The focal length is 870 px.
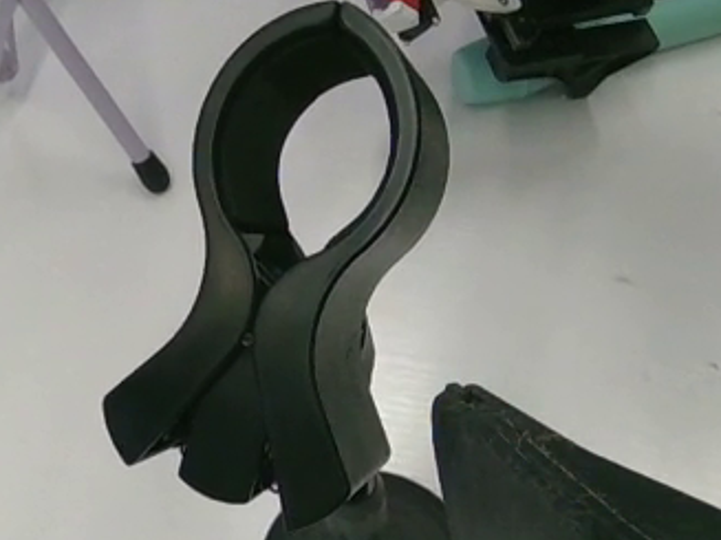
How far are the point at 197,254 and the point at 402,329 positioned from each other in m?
0.142

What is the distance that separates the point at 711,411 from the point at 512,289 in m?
0.122

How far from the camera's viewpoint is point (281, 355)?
6.44 inches

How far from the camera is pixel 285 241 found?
0.182 meters

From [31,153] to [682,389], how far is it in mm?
453

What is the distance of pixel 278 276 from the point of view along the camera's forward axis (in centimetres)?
16.9

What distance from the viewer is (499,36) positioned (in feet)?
1.636

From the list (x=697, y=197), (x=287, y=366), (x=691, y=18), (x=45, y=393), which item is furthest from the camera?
(x=691, y=18)

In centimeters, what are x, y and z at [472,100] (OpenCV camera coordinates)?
(7.2, -11.1, 58.8)

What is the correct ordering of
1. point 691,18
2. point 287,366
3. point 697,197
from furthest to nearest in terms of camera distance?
point 691,18
point 697,197
point 287,366

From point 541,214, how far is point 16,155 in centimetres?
36.9

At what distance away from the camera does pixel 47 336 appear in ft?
1.723

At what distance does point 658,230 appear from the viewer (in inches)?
21.41

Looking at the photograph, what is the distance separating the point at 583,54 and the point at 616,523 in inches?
18.00

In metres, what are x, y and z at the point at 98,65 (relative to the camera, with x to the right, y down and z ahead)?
(-0.203, -0.159, 0.653)

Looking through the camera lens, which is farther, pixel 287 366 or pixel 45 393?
pixel 45 393

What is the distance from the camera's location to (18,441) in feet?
1.599

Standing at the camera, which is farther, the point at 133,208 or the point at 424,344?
the point at 133,208

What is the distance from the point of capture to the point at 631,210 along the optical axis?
21.75 inches

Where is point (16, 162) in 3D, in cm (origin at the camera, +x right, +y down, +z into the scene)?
(-25.1, -8.0, 60.5)

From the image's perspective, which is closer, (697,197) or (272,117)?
(272,117)

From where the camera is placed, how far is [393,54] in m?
0.160

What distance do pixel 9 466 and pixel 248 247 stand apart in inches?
14.97
